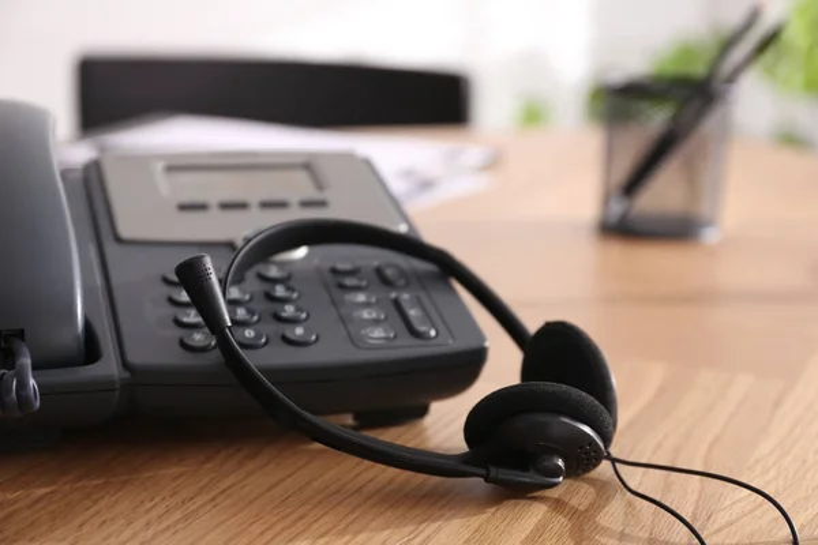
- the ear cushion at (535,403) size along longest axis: 5.2 cm.
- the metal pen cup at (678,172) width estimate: 7.4 cm.
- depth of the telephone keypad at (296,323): 78.2 cm.
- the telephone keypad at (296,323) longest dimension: 10.8 cm.
